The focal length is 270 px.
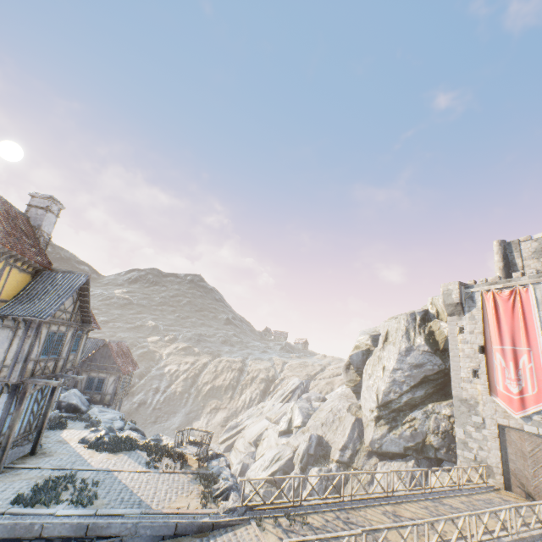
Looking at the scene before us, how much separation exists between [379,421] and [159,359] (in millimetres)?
55674

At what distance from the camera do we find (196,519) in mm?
11000

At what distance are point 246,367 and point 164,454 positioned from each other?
184 ft

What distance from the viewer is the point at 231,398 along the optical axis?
182 feet

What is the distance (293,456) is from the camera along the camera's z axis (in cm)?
3241

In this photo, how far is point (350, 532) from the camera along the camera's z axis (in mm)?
9211

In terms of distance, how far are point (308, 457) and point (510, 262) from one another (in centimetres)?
2897

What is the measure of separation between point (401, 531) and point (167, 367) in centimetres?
6066

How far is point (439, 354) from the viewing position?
25.5 meters

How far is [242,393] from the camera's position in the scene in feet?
187

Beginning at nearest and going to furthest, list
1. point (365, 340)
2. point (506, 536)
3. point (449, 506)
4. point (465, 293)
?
point (506, 536), point (449, 506), point (465, 293), point (365, 340)

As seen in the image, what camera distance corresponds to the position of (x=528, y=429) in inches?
692

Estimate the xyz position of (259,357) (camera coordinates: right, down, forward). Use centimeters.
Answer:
(-328, 2492, 7781)

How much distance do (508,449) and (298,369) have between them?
2115 inches

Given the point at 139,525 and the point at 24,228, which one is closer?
the point at 139,525

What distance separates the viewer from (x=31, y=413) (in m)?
14.6

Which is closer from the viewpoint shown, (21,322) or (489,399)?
(21,322)

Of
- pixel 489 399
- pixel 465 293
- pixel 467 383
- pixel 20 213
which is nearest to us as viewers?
pixel 20 213

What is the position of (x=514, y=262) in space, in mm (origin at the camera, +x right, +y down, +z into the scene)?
(22391, -818, 24922)

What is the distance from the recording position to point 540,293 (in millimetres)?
18656

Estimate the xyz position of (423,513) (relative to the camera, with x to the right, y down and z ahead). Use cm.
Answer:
(769, 1221, 1363)

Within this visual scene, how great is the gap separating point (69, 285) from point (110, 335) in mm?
66400

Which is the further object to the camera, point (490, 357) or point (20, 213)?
point (490, 357)
